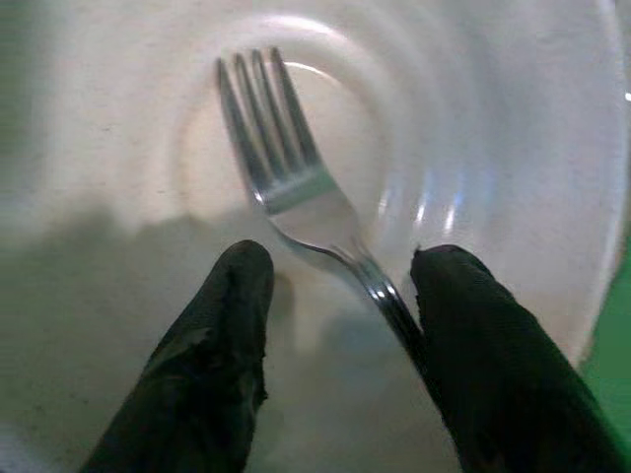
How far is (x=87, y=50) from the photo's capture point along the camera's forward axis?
0.099 metres

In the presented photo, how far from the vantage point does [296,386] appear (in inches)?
4.37

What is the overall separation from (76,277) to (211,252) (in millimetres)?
33

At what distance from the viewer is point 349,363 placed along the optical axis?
0.373ft

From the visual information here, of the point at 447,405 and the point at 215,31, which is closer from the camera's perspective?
the point at 447,405

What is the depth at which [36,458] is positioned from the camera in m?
0.079

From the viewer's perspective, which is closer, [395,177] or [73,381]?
[73,381]

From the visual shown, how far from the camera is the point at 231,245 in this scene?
10.4 cm

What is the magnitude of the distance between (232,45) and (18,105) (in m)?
0.055

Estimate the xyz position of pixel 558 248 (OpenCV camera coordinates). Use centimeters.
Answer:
(7.2, 0.5, 11.9)

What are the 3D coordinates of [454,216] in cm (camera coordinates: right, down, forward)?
(4.5, -0.5, 13.1)

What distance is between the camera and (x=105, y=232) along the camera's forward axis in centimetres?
10.2

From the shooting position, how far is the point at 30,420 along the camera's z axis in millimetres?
81

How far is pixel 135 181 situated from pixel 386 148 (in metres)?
0.076

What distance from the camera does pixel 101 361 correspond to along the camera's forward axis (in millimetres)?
91

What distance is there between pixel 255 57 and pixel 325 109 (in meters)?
0.025

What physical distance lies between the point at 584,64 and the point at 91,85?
5.31 inches

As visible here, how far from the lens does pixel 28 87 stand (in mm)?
94

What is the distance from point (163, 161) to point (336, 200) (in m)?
0.052

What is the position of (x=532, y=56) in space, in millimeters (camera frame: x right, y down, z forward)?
(64, -52, 117)
